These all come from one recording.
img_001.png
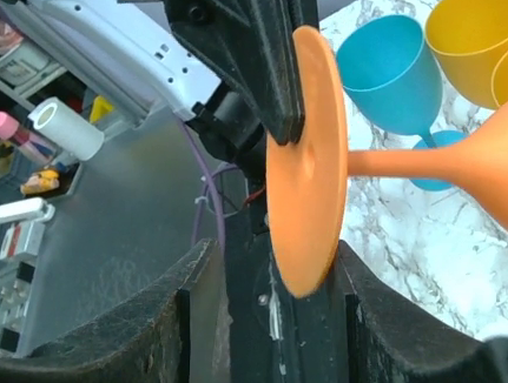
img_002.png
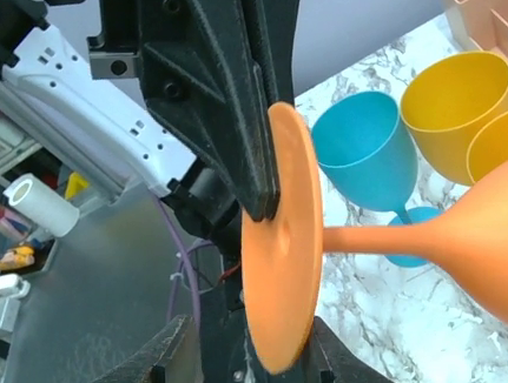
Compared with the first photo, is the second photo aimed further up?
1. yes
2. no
1
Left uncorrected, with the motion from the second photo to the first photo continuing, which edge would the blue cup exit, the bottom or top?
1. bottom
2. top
2
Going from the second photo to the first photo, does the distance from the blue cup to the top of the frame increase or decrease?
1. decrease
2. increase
1
